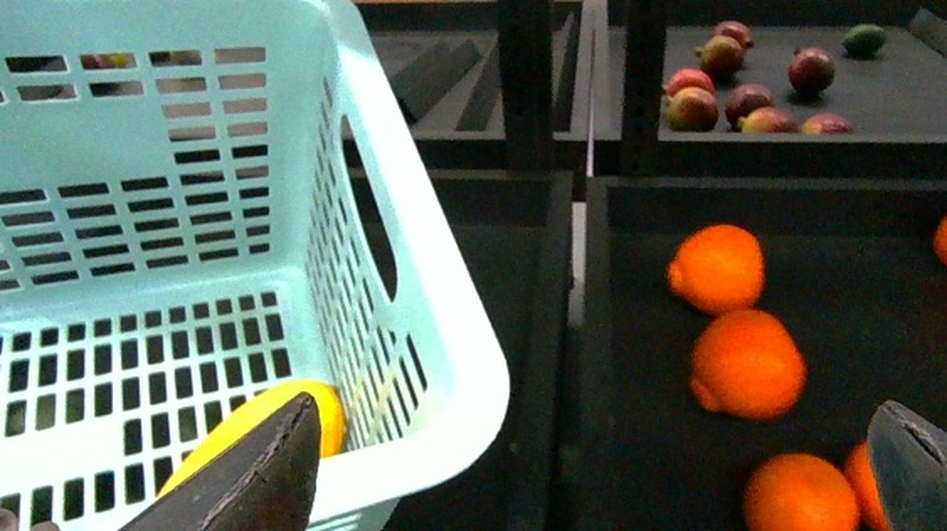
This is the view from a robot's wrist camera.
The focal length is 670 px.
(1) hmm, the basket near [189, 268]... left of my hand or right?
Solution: left
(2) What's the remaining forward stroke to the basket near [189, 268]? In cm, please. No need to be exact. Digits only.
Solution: 29
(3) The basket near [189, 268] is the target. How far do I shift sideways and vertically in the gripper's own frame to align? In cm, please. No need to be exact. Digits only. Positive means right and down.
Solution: [-23, 14]
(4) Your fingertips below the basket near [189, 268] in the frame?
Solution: yes
